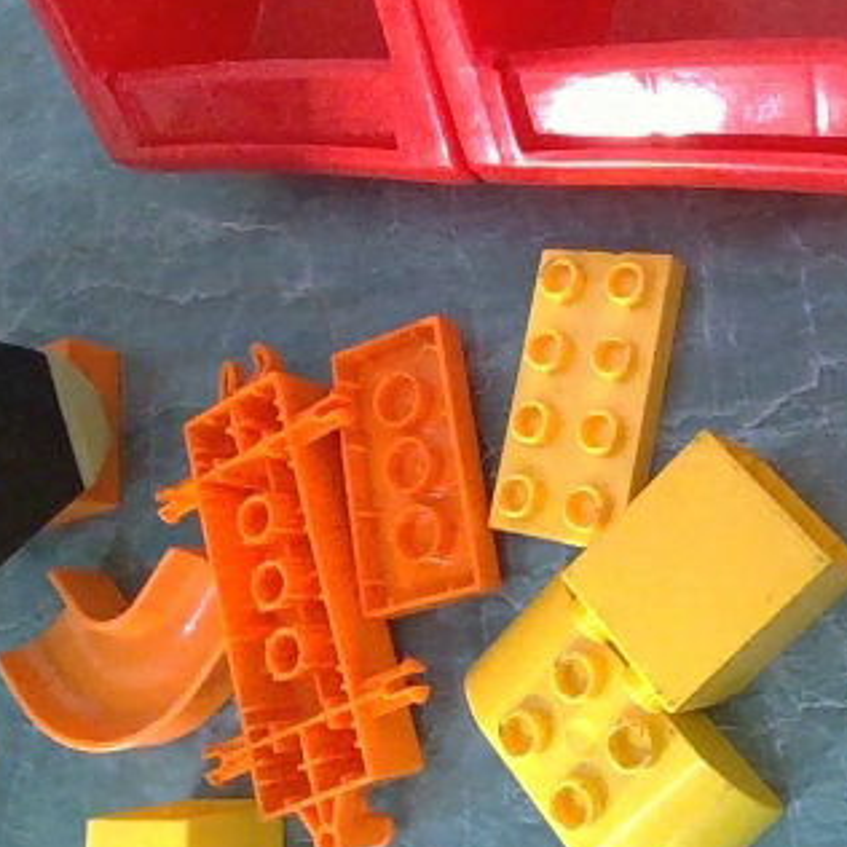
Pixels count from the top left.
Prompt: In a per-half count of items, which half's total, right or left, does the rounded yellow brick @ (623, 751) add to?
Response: Right.

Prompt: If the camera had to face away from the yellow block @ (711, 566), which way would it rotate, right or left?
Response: Left.

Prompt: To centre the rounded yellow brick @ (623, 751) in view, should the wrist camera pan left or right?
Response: Right.

